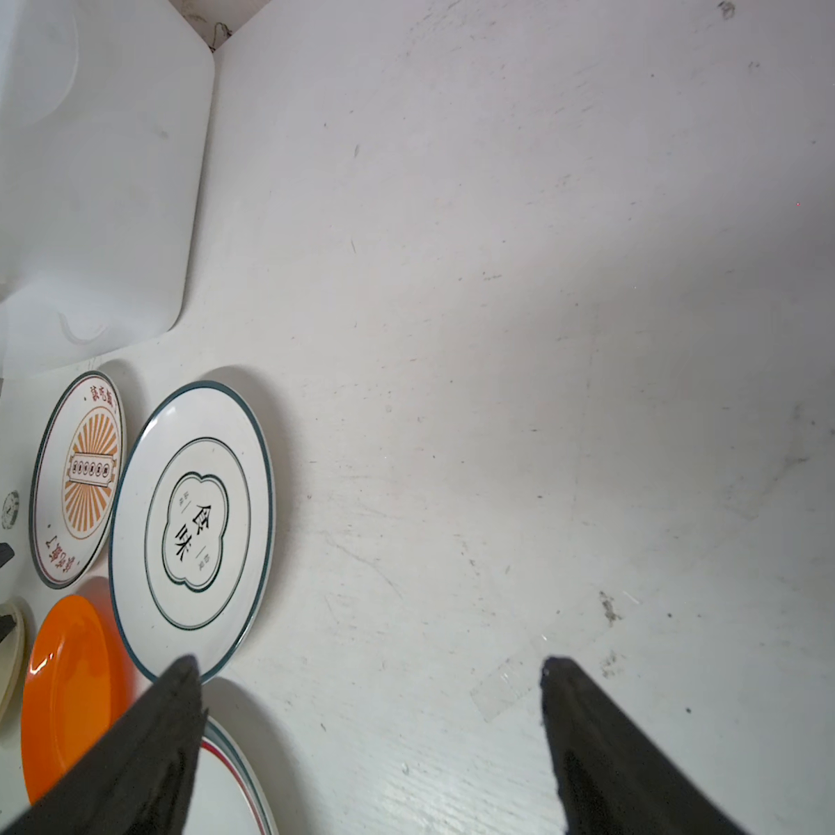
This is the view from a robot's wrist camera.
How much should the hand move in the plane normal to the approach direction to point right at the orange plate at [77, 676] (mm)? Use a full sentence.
It's 231 millimeters left and 259 millimeters down in the gripper's frame.
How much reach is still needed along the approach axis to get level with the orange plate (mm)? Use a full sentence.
The forward offset of the orange plate from the gripper's fingertips along the gripper's pointing direction is 188 millimeters.
